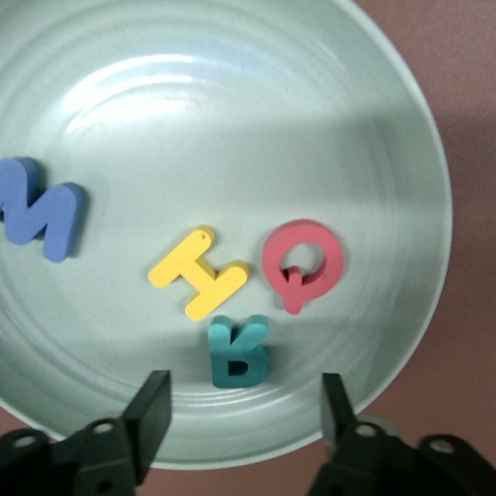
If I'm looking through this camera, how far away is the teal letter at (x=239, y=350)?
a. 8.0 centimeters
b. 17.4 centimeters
b
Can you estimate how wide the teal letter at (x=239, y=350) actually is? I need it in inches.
1.0 inches
